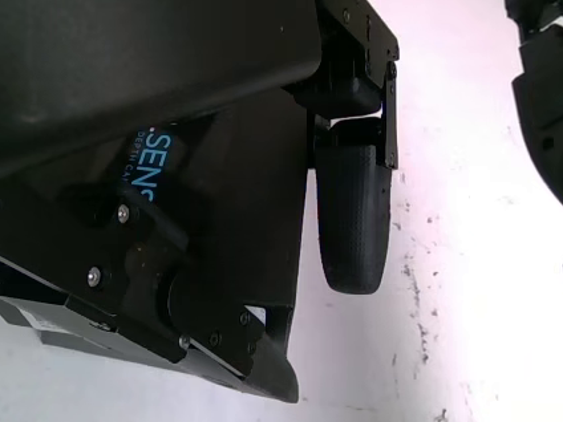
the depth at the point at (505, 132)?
approximately 14.3 inches

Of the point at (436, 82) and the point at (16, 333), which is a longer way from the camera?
the point at (436, 82)

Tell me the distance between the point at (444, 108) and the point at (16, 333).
approximately 10.9 inches

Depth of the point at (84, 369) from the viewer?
approximately 7.3 inches

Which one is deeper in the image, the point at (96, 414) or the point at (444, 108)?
the point at (444, 108)

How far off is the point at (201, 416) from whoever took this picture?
approximately 7.9 inches

